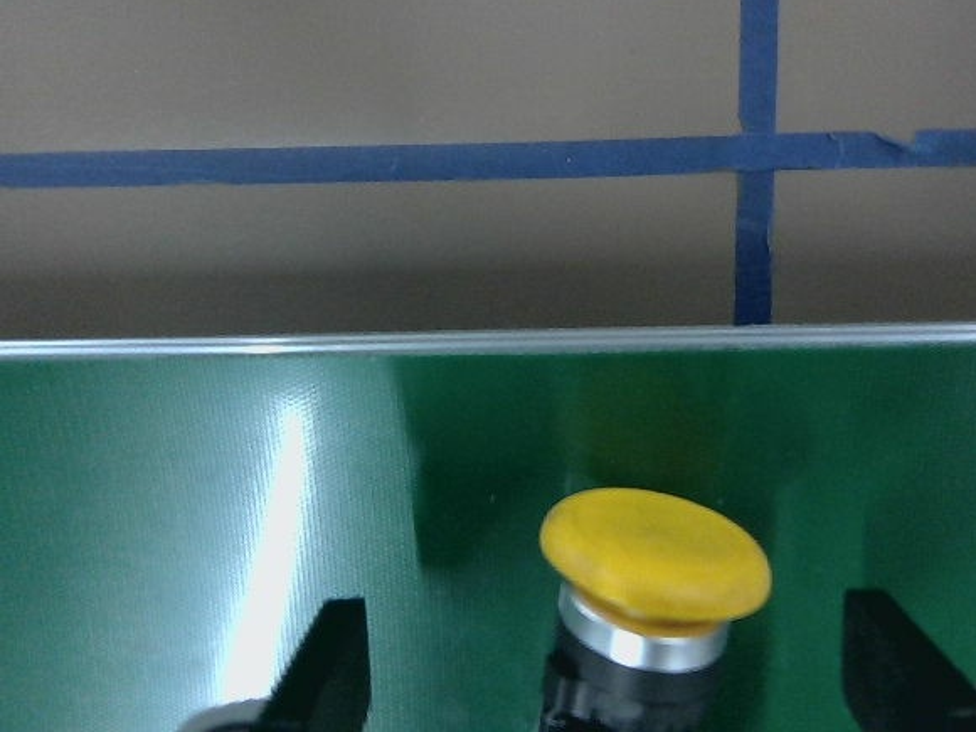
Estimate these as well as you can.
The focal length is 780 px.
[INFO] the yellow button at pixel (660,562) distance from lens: 14 centimeters
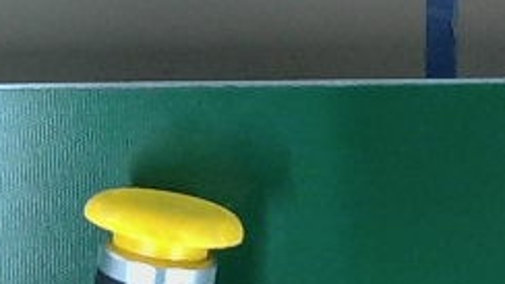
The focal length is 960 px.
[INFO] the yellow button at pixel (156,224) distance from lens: 23 centimeters
